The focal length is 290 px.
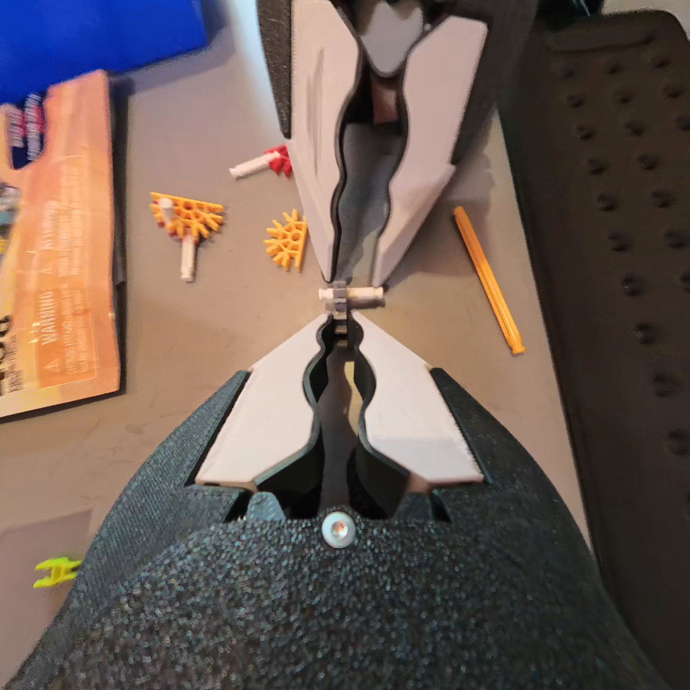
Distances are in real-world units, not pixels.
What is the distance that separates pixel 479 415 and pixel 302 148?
0.12 m

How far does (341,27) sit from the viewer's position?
4.02 inches

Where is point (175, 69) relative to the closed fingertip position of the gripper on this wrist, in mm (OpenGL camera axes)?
(-132, 200, -75)

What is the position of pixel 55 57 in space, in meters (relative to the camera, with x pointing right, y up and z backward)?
(-0.212, 0.211, -0.212)

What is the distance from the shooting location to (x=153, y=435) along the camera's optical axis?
15.5cm

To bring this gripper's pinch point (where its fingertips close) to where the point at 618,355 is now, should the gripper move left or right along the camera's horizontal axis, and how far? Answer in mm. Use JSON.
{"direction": "right", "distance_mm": 115}

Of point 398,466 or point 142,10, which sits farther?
point 142,10

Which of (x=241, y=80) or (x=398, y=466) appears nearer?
(x=398, y=466)

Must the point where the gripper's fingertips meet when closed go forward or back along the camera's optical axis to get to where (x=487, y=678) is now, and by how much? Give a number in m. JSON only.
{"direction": "back", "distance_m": 0.115}

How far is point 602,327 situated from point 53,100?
36.8cm

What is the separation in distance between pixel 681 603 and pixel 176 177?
0.32 m

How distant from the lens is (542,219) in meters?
0.15

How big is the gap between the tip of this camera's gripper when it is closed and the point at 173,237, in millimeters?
121

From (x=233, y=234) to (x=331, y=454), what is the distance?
144 mm

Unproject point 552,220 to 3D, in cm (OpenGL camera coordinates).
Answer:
(10.4, 6.2, -14.4)

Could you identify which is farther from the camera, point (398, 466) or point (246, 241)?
point (246, 241)

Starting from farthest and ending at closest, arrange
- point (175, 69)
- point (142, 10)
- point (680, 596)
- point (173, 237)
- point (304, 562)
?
point (175, 69) > point (142, 10) > point (173, 237) > point (680, 596) > point (304, 562)

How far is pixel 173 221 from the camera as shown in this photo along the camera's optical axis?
16.9cm

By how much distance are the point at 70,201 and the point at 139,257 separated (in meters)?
0.05

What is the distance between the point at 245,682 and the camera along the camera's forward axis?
36 millimetres

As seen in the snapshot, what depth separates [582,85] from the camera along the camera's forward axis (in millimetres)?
156

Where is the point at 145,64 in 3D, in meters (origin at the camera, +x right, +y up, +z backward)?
(-0.159, 0.223, -0.230)

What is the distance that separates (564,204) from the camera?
0.468 ft

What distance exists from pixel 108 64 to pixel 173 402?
0.27 metres

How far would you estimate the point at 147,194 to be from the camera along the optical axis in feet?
0.65

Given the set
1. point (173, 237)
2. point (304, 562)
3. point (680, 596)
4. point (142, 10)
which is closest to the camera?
point (304, 562)

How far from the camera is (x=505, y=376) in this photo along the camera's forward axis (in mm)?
143
